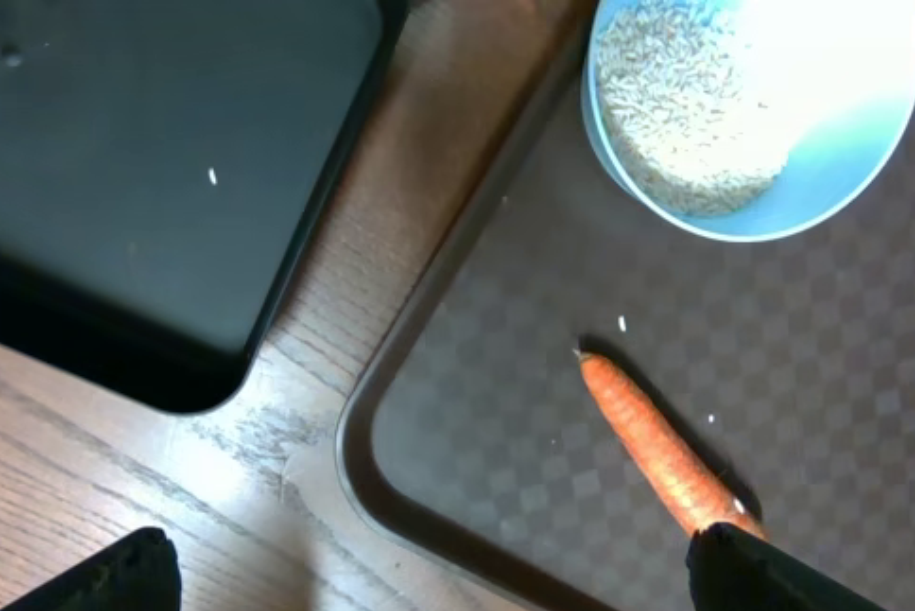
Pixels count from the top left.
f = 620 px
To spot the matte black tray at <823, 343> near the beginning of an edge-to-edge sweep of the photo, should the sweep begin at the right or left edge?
right
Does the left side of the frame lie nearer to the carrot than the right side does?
no
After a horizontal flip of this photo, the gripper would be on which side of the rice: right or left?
right
